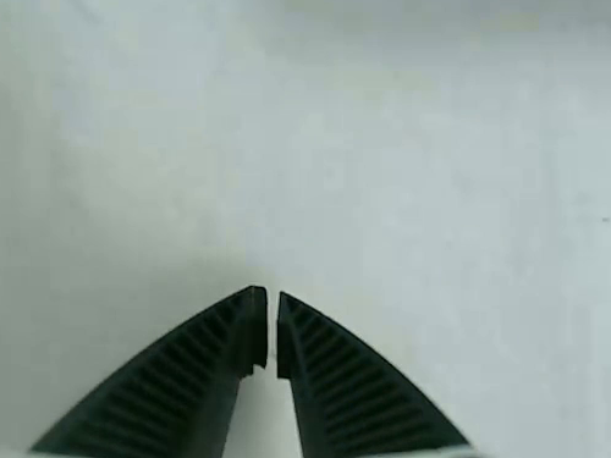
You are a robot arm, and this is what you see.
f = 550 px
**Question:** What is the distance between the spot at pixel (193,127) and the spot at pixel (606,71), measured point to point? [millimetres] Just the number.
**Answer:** 110

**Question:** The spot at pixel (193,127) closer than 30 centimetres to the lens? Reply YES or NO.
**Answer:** YES

